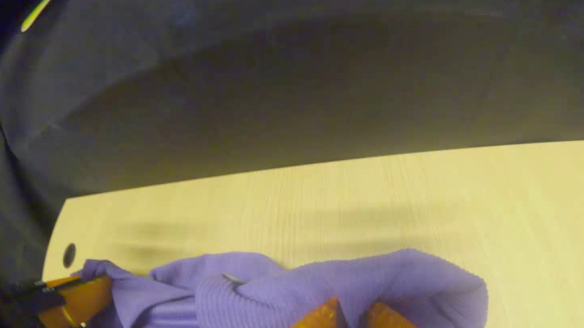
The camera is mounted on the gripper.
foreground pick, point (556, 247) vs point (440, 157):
point (556, 247)
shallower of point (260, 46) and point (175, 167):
point (260, 46)
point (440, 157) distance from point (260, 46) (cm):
24
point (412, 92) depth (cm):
23
